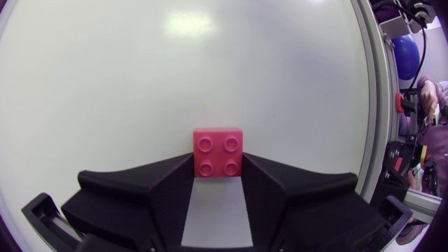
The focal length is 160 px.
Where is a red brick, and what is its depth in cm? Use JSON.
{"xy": [218, 152], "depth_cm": 9.8}
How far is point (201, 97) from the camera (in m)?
0.116
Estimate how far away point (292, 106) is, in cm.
12.7
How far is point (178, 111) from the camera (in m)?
0.114
